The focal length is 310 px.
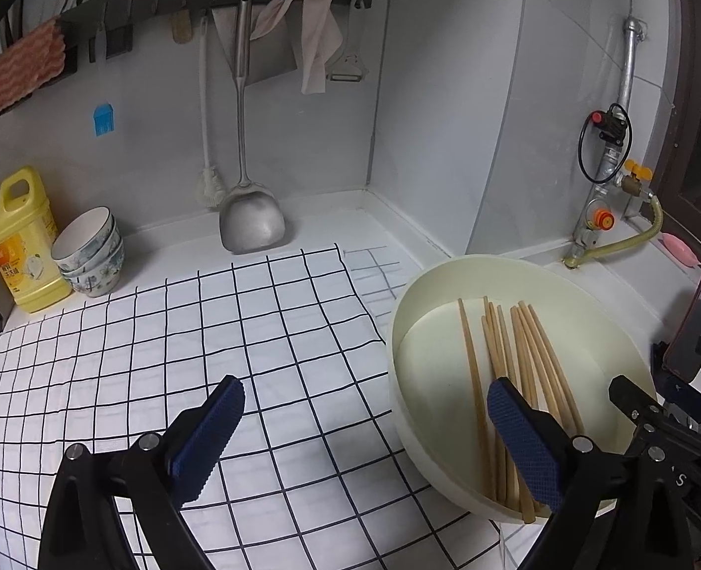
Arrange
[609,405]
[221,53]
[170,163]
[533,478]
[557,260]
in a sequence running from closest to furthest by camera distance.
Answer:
[533,478] → [609,405] → [221,53] → [170,163] → [557,260]

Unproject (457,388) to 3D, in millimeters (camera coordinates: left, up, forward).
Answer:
(-96, -93, 251)

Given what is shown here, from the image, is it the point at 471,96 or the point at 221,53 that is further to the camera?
the point at 221,53

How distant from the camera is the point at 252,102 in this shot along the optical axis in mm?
368

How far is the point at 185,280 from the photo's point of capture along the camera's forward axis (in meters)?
0.347

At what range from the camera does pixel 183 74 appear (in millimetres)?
296

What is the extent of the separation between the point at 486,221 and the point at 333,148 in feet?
0.922

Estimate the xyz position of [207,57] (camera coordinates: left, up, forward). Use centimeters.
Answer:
(19.9, 30.9, 29.3)

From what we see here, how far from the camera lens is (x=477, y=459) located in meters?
0.200

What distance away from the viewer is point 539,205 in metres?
0.364

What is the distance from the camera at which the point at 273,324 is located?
0.323 metres

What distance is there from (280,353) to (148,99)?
0.391 metres

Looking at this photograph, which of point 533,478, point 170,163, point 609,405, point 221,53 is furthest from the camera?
point 170,163

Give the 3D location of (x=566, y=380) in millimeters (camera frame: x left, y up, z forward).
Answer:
(-226, -99, 249)

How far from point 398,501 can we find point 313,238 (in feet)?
1.233

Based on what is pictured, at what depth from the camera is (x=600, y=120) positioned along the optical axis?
26.7 cm

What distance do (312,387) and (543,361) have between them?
0.240 metres

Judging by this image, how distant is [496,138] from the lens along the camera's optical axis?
0.267 metres

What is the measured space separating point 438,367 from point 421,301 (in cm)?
6.7

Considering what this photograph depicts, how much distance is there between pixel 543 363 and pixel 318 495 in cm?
25.5

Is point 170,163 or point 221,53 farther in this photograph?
point 170,163

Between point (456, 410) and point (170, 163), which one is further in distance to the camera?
point (170, 163)

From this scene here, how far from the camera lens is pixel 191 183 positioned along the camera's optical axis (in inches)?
15.94
